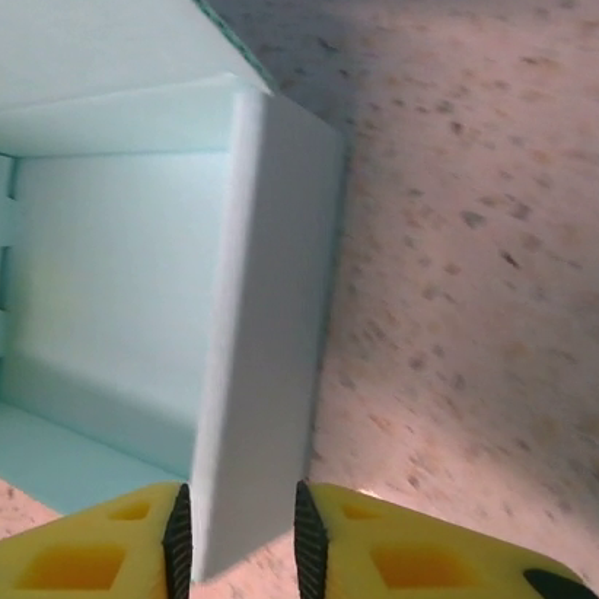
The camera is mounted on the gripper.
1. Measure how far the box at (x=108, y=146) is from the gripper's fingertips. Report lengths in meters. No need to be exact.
0.13 m.
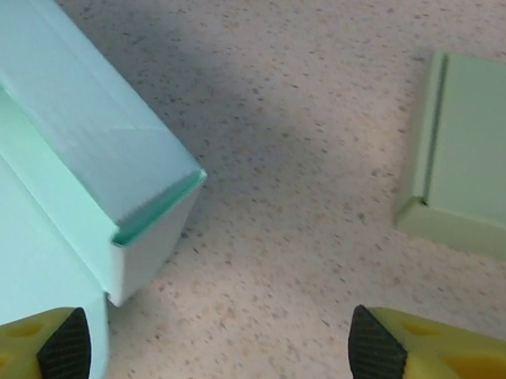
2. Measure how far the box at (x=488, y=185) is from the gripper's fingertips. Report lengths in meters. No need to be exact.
0.20 m.
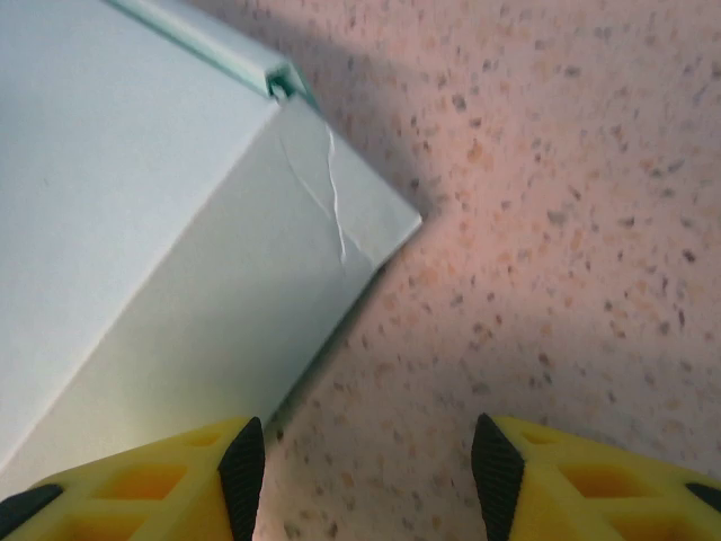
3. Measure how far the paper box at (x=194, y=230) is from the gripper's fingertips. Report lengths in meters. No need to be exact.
0.05 m.
